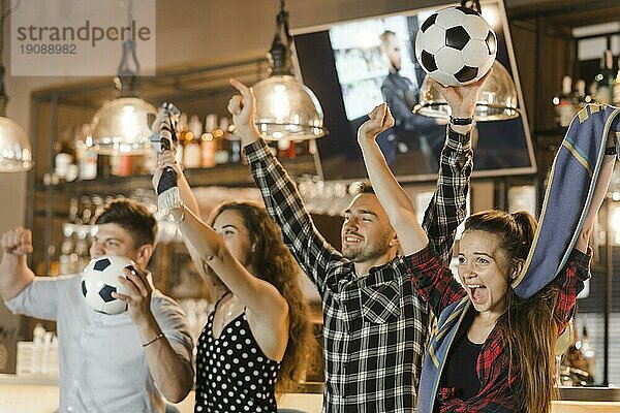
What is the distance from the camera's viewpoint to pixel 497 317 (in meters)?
2.39

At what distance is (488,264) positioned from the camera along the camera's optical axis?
2385mm

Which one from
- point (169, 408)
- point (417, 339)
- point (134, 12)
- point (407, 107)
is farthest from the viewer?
point (134, 12)

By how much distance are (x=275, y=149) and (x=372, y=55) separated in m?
0.86

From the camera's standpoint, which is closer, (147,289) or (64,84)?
(147,289)

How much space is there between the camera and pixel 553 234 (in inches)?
91.7

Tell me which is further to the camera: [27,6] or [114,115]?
[27,6]

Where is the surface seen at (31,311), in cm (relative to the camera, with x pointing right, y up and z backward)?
(-91, -34, -348)

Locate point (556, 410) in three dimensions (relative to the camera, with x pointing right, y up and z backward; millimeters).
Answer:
(714, -591, -3086)

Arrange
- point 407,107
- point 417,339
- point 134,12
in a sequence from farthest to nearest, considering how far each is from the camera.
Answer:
1. point 134,12
2. point 407,107
3. point 417,339

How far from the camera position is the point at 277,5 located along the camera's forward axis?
562 cm

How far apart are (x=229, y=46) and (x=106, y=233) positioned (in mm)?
2794

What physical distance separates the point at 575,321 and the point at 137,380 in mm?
2607

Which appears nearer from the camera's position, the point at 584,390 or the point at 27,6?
the point at 584,390

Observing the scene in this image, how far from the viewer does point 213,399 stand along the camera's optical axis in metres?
3.01

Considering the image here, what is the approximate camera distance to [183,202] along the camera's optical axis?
317 cm

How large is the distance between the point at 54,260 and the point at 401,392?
4.02 m

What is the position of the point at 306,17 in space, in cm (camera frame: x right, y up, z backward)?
(-2, 97, -545)

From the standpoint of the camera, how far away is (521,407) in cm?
230

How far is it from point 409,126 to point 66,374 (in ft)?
7.67

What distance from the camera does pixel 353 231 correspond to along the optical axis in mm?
2893

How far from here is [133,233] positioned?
329 centimetres

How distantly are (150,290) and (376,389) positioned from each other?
70 cm
